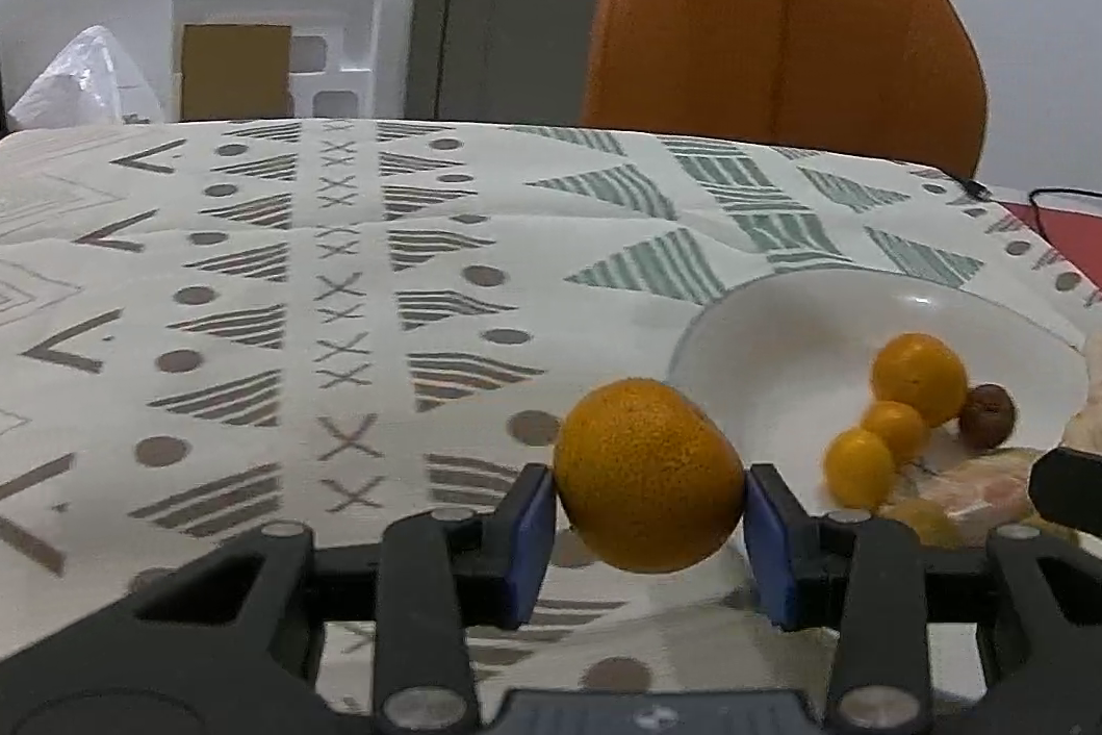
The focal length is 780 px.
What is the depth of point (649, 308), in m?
0.327
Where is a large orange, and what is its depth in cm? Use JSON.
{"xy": [646, 474], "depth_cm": 13.7}
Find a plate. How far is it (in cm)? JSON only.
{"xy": [778, 356], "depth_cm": 28.6}
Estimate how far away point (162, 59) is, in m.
1.361
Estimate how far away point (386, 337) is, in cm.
27.4
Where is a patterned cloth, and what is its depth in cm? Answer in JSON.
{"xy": [126, 347], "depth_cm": 23.9}
